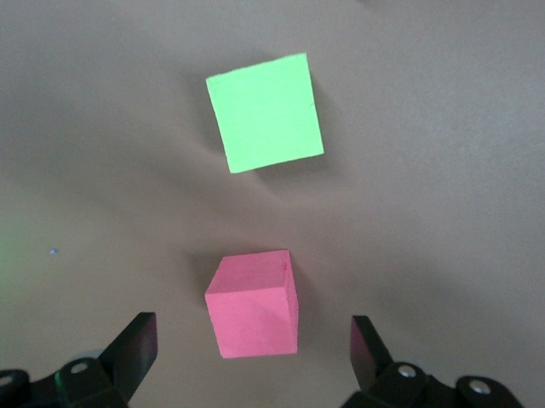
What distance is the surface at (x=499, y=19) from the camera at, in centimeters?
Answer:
The surface at (x=499, y=19) sits about 22.1 centimeters away.
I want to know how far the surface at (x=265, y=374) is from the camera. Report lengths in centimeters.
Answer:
It's about 33.2 centimeters away.
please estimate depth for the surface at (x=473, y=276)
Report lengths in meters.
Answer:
About 0.281 meters from the camera.
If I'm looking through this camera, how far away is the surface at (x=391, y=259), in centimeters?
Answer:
Its depth is about 28.2 centimeters.
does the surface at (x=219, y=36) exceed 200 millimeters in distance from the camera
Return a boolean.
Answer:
true
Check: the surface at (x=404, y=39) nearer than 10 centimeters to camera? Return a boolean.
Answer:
false
